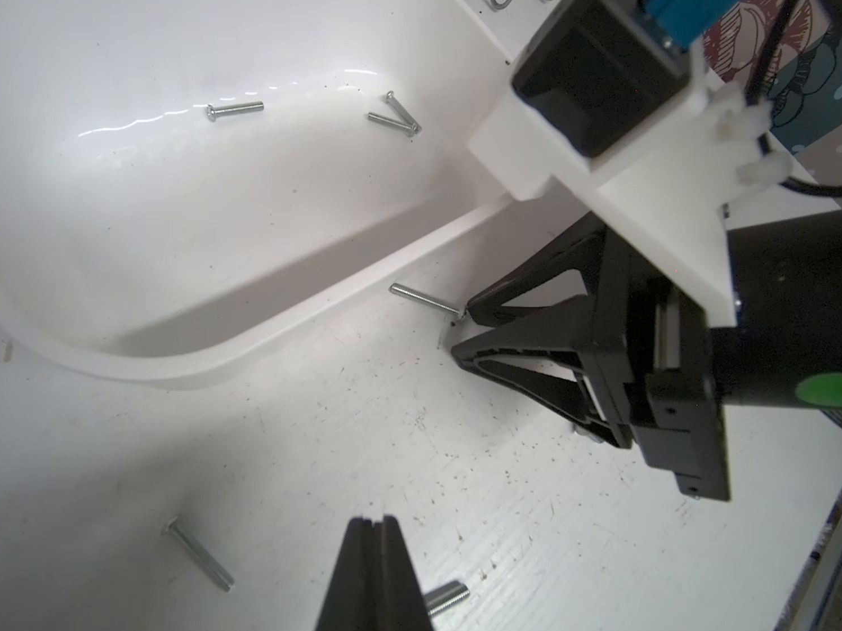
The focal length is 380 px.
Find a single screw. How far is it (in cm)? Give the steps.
Position in the image: (235, 109)
Edges: (206, 113), (262, 110)
Size in the image = √((262 - 206)² + (113 - 110)²) = 56 px
True size ≈ 3.1 cm
Depth = focal length · true size / size in the image = 380 · 3.1 / 56 = 21.0 cm
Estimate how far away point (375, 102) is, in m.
0.26
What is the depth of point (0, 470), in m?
0.14
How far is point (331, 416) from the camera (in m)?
0.18
